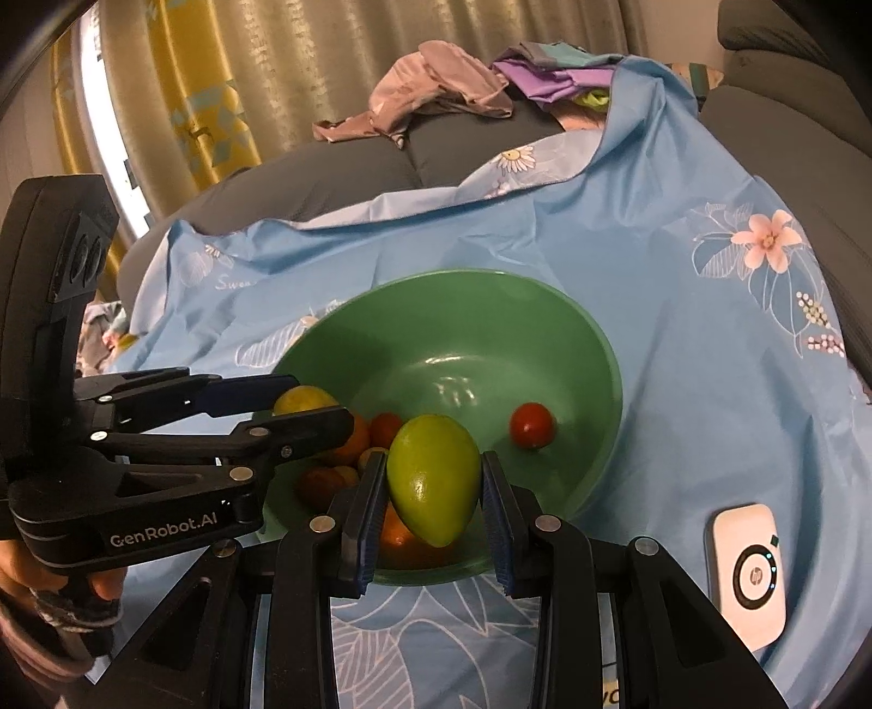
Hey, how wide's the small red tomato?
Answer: 2.9 cm
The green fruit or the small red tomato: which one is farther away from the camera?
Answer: The small red tomato
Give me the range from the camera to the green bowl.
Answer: 19.9 cm
